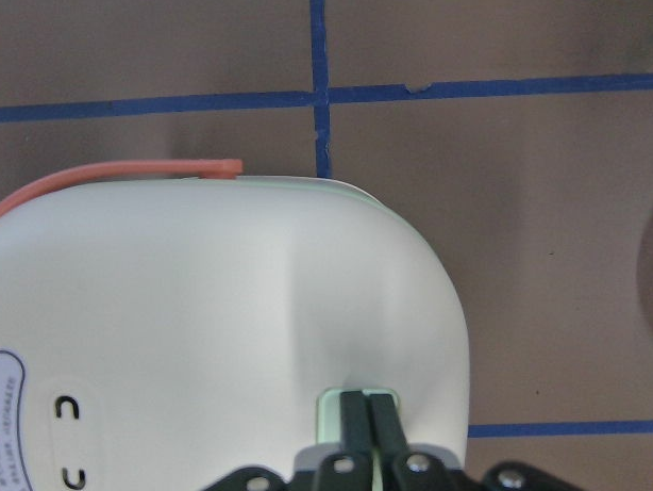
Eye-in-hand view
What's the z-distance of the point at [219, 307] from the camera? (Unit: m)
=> ~0.163 m
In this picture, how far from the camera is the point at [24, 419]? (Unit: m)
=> ~0.170 m
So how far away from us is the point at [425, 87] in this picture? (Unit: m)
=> ~0.313 m
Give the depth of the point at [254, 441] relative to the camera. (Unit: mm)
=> ~166 mm
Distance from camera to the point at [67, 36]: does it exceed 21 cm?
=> Yes
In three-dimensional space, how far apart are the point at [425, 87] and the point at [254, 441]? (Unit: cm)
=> ~23.9 cm
